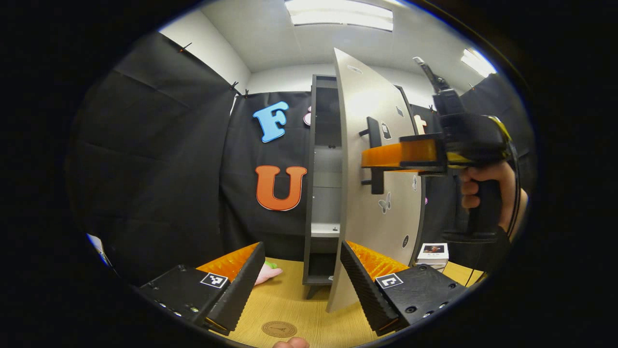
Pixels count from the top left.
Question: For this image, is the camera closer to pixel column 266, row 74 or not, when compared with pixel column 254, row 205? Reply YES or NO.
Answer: NO.

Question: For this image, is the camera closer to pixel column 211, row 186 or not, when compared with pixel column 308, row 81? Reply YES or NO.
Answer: YES.

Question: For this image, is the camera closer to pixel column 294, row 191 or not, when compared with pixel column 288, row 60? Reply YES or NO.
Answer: YES.

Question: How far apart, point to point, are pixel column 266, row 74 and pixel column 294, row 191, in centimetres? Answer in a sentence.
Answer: Pixel column 294, row 191 lies at a distance from pixel column 266, row 74 of about 179 centimetres.

